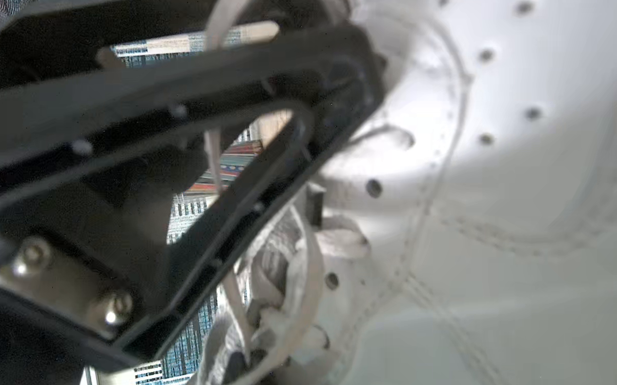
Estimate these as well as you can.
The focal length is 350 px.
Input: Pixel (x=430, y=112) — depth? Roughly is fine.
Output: 7 cm
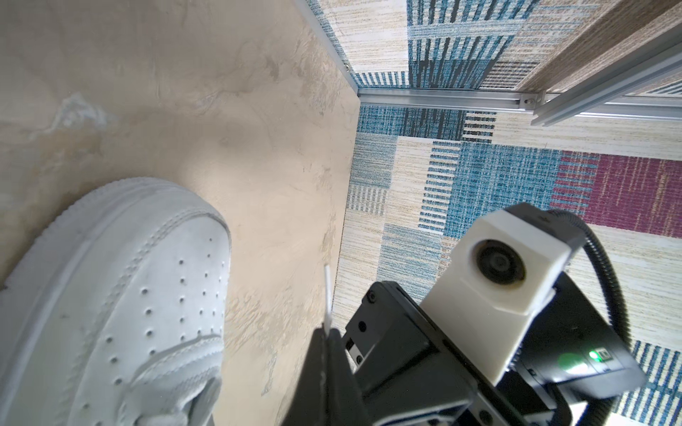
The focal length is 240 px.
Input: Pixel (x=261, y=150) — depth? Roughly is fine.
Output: 24 cm
